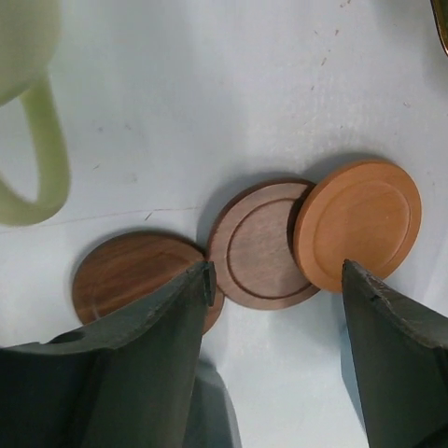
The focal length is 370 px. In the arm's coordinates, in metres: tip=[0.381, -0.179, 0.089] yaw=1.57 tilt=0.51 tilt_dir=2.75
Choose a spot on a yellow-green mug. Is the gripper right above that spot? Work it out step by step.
Yellow-green mug: pixel (18, 30)
Where the gripper would land: (251, 213)
Error right in the picture ≈ -0.097 m
Error up in the picture ≈ 0.092 m
Picture right, in the arm's axes = (cos(yaw), sin(yaw)) = (cos(1.57), sin(1.57)) = (0.001, 1.000)
Picture up, in the arm's axes = (-sin(yaw), cos(yaw)) = (-1.000, 0.001)
Move = error right × picture right + error up × picture up = -0.097 × (0.001, 1.000) + 0.092 × (-1.000, 0.001) = (-0.092, -0.097) m
Target = tip + move = (0.381, -0.179) + (-0.092, -0.097) = (0.289, -0.276) m
Length of the move = √((-0.092)² + (-0.097)²) = 0.134 m
Lined up (within 0.02 m)? 0.134 ≥ 0.02, so no
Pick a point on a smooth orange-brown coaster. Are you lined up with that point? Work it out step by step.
Smooth orange-brown coaster: pixel (360, 217)
Where the gripper would land: (251, 213)
Error right in the picture ≈ 0.068 m
Error up in the picture ≈ -0.009 m
Picture right, in the arm's axes = (cos(yaw), sin(yaw)) = (cos(1.57), sin(1.57)) = (0.001, 1.000)
Picture up, in the arm's axes = (-sin(yaw), cos(yaw)) = (-1.000, 0.001)
Move = error right × picture right + error up × picture up = 0.068 × (0.001, 1.000) + (-0.009) × (-1.000, 0.001) = (0.009, 0.068) m
Target = tip + move = (0.381, -0.179) + (0.009, 0.068) = (0.390, -0.111) m
Length of the move = √(0.009² + 0.068²) = 0.069 m
Lined up (within 0.02 m)? 0.069 ≥ 0.02, so no
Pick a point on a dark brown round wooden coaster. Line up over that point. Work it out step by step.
Dark brown round wooden coaster: pixel (250, 247)
Where the gripper would land: (251, 213)
Error right in the picture ≈ -0.001 m
Error up in the picture ≈ -0.023 m
Picture right, in the arm's axes = (cos(yaw), sin(yaw)) = (cos(1.57), sin(1.57)) = (0.001, 1.000)
Picture up, in the arm's axes = (-sin(yaw), cos(yaw)) = (-1.000, 0.001)
Move = error right × picture right + error up × picture up = -0.001 × (0.001, 1.000) + (-0.023) × (-1.000, 0.001) = (0.023, -0.001) m
Target = tip + move = (0.381, -0.179) + (0.023, -0.001) = (0.404, -0.180) m
Length of the move = √(0.023² + (-0.001)²) = 0.023 m
Lined up before the move (within 0.02 m)? 0.023 ≥ 0.02, so no
